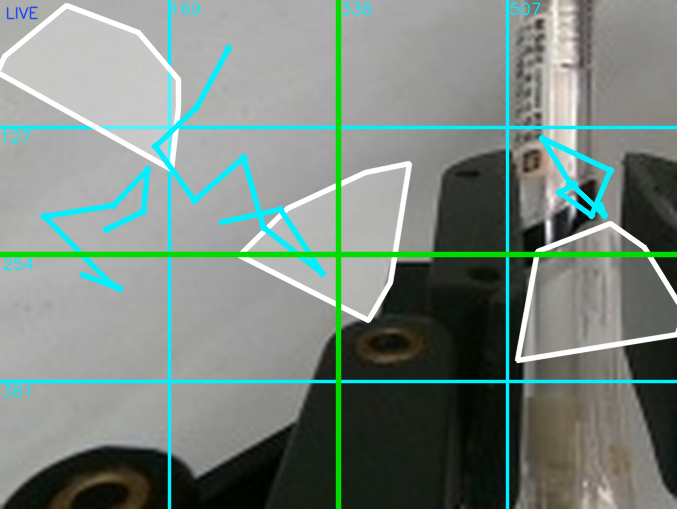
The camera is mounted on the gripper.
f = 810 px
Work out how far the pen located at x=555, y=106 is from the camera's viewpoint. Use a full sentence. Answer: The pen located at x=555, y=106 lies at roughly 9.8 centimeters from the camera.
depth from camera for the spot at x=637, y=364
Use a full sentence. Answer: The range from the camera to the spot at x=637, y=364 is 9.4 centimeters.
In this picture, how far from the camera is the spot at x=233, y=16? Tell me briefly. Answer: The camera depth at the spot at x=233, y=16 is 24.5 centimeters.
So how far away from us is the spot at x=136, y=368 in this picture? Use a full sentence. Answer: The spot at x=136, y=368 appears at a camera distance of 17.8 centimeters.
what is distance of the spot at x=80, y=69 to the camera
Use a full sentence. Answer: The camera is separated from the spot at x=80, y=69 by 22.9 centimeters.
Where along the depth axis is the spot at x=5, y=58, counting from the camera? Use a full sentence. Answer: The spot at x=5, y=58 appears at a camera distance of 23.0 centimeters.
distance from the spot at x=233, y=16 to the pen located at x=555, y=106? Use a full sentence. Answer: The vector from the spot at x=233, y=16 to the pen located at x=555, y=106 has a length of 16.6 centimeters.
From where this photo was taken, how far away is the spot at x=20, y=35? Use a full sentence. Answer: Relative to the camera, the spot at x=20, y=35 sits at a depth of 23.5 centimeters.
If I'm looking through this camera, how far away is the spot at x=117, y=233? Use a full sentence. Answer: In camera coordinates, the spot at x=117, y=233 has a depth of 19.8 centimeters.
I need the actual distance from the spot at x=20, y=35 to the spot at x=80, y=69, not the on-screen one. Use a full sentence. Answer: The straight-line distance between the spot at x=20, y=35 and the spot at x=80, y=69 is 2.0 centimeters.
